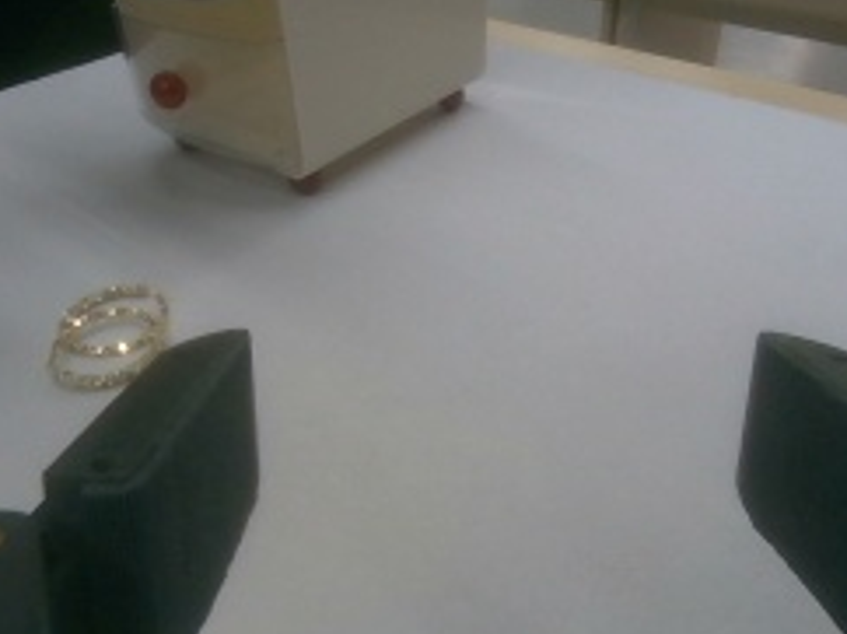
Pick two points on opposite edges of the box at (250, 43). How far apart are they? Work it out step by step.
Real size ~ 19.5 cm
Edge pixels: (124, 43), (484, 43)
Size in the image = 484 - 124 = 360 px
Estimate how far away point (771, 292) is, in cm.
30.4
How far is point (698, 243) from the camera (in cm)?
33.4
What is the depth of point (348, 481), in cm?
23.7
